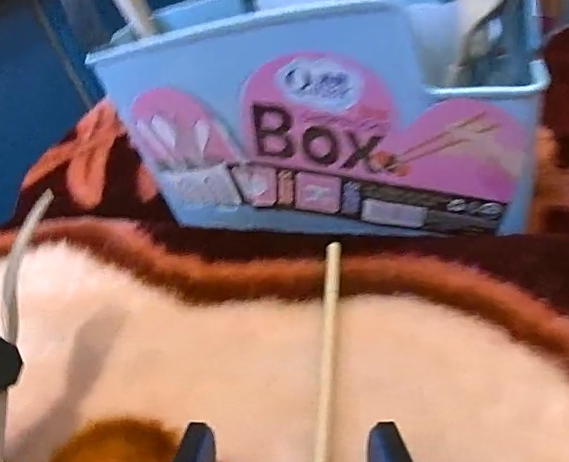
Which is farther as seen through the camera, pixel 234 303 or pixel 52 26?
pixel 52 26

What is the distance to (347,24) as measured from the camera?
0.14 metres

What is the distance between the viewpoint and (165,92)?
0.18 meters

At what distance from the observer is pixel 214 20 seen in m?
0.22

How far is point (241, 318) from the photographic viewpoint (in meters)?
0.18

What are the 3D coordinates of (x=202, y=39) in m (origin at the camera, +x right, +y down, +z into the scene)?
(-0.030, -0.073, 0.160)

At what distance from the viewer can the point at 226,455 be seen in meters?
0.14

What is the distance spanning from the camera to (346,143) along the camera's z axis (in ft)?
0.58

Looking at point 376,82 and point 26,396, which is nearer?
point 376,82

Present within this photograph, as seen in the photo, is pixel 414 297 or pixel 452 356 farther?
pixel 414 297

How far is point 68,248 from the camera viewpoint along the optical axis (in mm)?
260

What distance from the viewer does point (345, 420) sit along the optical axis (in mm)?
140

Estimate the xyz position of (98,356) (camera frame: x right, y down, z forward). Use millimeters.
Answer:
(-86, 55, 191)

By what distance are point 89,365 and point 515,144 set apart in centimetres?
20.3

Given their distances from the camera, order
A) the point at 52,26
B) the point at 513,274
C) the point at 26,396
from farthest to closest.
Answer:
the point at 52,26 → the point at 26,396 → the point at 513,274

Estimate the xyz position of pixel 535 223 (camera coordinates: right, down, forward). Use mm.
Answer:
(124, -8, 204)

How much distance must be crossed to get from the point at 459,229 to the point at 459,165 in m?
0.03

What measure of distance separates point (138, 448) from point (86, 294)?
0.10 meters

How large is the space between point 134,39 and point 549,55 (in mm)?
296

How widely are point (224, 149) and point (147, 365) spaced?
0.323 feet

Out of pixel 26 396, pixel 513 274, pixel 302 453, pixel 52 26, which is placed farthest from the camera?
pixel 52 26

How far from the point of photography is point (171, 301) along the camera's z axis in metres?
0.20

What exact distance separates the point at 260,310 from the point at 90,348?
0.279ft
